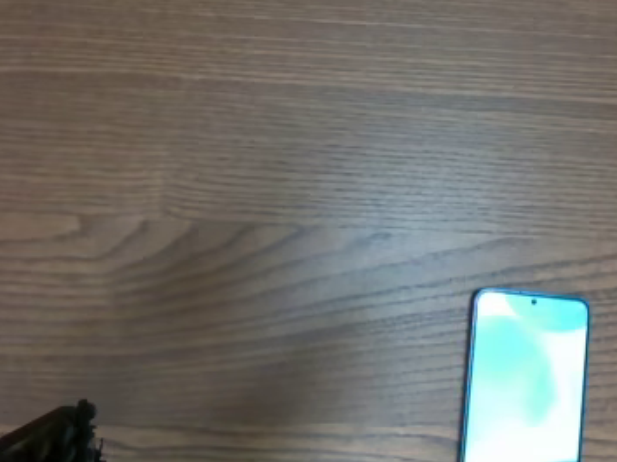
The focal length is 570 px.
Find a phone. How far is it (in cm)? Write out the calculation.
Position in the image: (530, 326)
Opposite edges: (463, 418), (580, 426)
Span in the image = √((580 - 463)² + (426 - 418)²) = 117 px
Actual span ≈ 7.4 cm
Depth = focal length · actual span / span in the image = 570 · 7.4 / 117 = 36.1 cm
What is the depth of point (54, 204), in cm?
33.6
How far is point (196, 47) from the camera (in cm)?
35.3
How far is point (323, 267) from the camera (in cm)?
35.0
